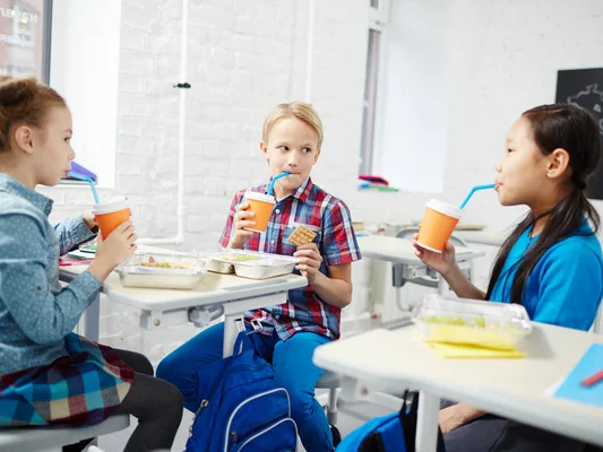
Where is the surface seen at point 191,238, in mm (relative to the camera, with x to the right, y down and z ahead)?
(-557, 66, 3137)

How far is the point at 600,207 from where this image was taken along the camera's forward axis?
4345mm

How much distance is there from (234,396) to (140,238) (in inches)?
57.9

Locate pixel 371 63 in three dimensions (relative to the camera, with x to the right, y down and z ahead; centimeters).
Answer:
(53, -124, 472)

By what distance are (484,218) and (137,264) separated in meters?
3.84

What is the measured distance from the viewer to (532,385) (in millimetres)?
893

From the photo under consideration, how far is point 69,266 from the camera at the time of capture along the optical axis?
1.70 metres

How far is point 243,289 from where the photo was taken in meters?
1.52

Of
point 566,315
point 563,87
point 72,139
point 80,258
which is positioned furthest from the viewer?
point 563,87

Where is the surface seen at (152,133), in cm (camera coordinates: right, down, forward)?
(-71, -44, 294)

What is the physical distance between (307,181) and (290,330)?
49 centimetres

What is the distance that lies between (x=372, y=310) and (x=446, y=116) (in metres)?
1.59

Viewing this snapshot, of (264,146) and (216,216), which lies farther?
(216,216)

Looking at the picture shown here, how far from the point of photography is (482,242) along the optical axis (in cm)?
406

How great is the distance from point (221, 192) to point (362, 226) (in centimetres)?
94

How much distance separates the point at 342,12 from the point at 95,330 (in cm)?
261

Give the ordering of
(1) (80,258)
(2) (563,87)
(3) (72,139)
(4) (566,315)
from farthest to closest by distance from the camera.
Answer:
(2) (563,87) → (3) (72,139) → (1) (80,258) → (4) (566,315)

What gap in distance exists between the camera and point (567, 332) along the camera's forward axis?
121 centimetres

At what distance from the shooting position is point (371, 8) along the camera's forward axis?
4.56m

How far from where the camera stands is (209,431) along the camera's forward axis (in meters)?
1.62

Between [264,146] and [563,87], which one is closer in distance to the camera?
[264,146]

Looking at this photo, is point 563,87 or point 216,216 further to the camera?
point 563,87

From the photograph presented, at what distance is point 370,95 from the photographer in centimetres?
479
